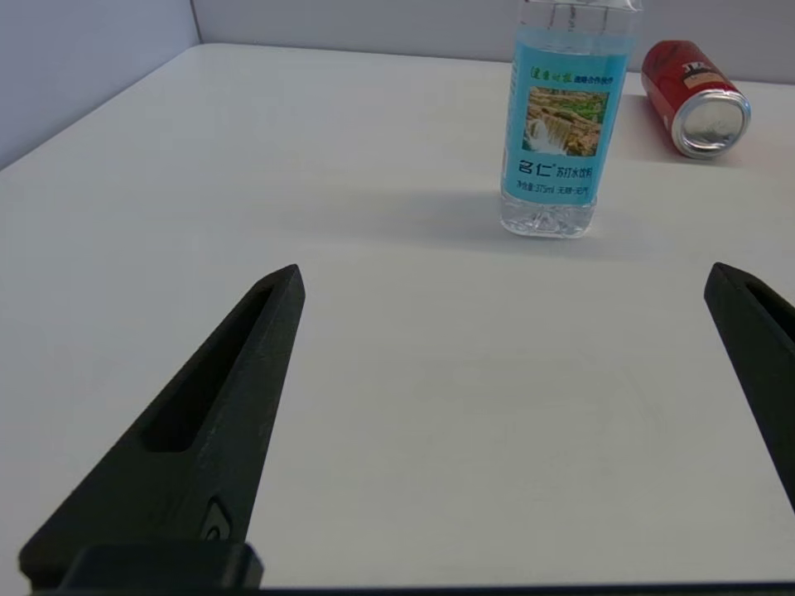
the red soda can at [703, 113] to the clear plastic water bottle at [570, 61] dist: 190 millimetres
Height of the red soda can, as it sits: 56 millimetres
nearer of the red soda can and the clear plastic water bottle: the clear plastic water bottle
